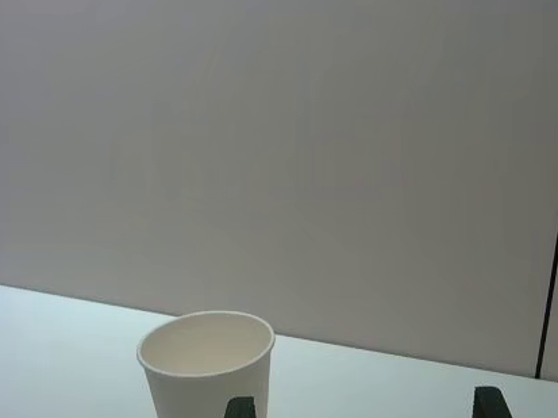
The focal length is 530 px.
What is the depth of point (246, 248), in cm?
56.3
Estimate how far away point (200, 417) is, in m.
0.334
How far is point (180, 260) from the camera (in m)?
0.594
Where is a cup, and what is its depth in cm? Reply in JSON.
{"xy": [203, 359], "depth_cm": 39.4}
